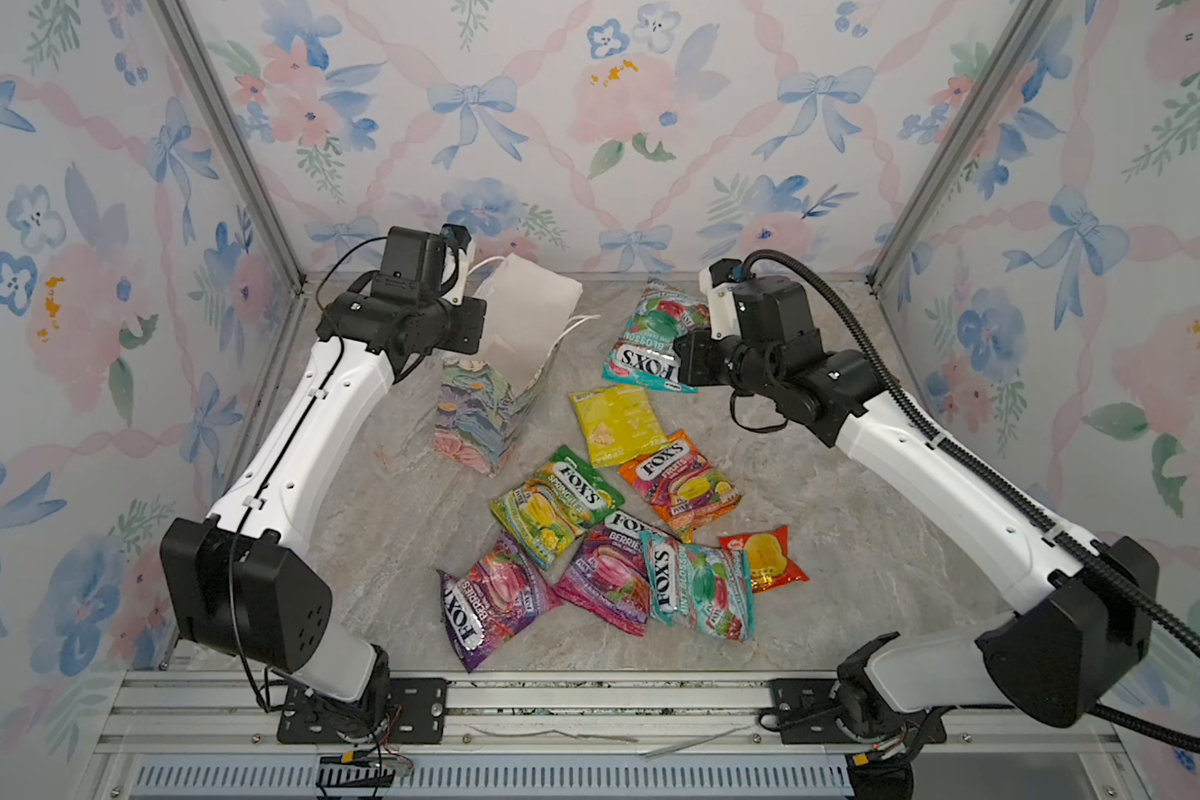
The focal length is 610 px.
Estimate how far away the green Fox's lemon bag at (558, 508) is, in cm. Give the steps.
Real size ≈ 11.0 cm
Opposite edges: (530, 481), (585, 535)
Apparent size = √((585 − 530)² + (535 − 481)²) = 77 px
Distance from the camera = focal length × real size ÷ apparent size = 610 × 11.0 ÷ 77 = 87.1 cm
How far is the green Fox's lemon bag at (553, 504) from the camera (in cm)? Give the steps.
Real size ≈ 17.3 cm
Opposite edges: (513, 544), (593, 464)
Apparent size = √((593 − 513)² + (544 − 464)²) = 113 px
Distance from the camera = focal length × real size ÷ apparent size = 610 × 17.3 ÷ 113 = 93.4 cm
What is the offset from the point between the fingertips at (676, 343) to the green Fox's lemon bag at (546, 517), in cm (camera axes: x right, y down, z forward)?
-17.2, 25.1, 7.9
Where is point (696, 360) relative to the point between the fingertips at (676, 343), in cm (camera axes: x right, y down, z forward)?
0.1, 1.9, -10.6
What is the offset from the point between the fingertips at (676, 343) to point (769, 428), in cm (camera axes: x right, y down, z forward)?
7.5, 9.3, -13.3
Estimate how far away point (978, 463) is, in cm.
48.0
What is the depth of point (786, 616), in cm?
83.1
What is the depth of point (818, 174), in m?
1.098
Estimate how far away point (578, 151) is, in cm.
105.6
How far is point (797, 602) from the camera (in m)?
0.842
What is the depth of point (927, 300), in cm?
110.9
